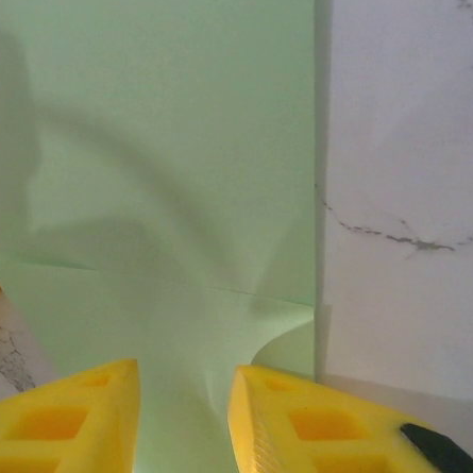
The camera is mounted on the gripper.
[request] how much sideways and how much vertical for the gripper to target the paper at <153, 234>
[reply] 0.4 inches to the left and 1.0 inches up
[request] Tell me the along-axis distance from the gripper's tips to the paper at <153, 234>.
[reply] 0.8 inches
